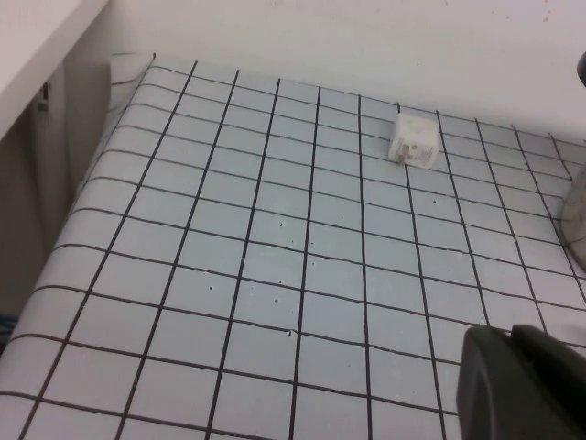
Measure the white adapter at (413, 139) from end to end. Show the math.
Actual size ≈ 4.4 cm
Edge pixels: (394, 135), (438, 146)
Apparent size = √((438 - 394)² + (146 - 135)²) = 45 px
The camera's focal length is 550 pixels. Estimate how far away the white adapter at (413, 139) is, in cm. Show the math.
Depth = focal length × actual size / apparent size = 550 × 4.4 / 45 = 53.8 cm
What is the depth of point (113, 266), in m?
0.383
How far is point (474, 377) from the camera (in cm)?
10.2
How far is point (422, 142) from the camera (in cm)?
55.1
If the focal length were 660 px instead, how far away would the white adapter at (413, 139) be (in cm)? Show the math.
Depth = focal length × actual size / apparent size = 660 × 4.4 / 45 = 64.5 cm
